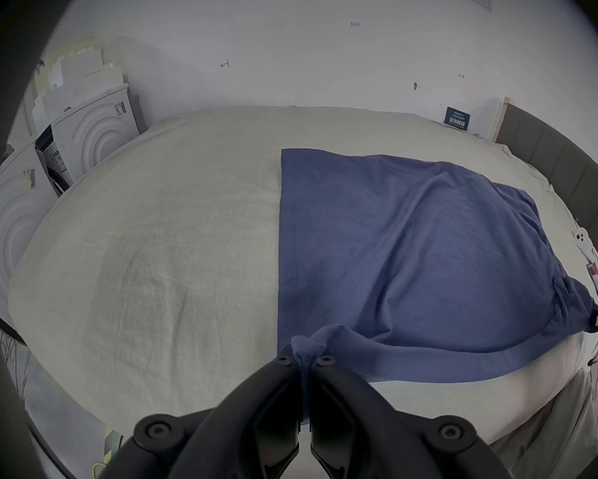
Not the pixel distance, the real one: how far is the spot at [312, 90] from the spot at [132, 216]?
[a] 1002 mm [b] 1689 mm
a
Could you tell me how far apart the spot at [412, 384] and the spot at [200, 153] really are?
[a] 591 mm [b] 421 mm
a
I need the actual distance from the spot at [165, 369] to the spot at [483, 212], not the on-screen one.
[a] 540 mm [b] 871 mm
a
